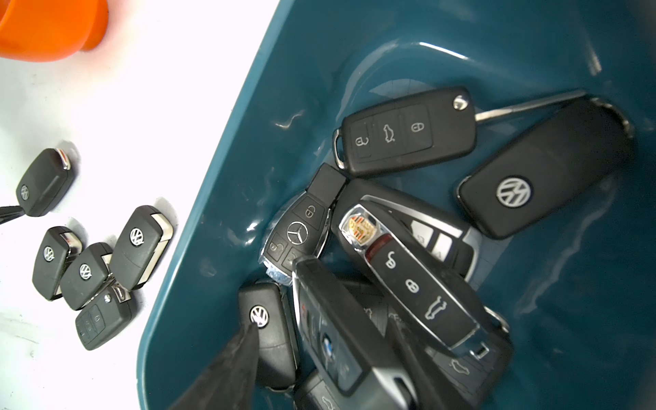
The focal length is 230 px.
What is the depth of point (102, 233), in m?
0.209
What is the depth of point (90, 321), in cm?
19.3
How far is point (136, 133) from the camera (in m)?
0.191
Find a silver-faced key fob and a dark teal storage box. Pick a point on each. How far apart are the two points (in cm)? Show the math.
Silver-faced key fob: at (147, 234), depth ~ 17.2 cm
Dark teal storage box: at (347, 54), depth ~ 12.5 cm
Offset across the image ~ 17.4 cm
Depth offset = 17.2 - 12.5 = 4.7 cm
Straight-line distance = sqrt(offset across the image**2 + depth offset**2) = sqrt(17.4**2 + 4.7**2) = 18.0 cm
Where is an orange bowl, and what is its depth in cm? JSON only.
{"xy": [46, 29], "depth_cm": 15.3}
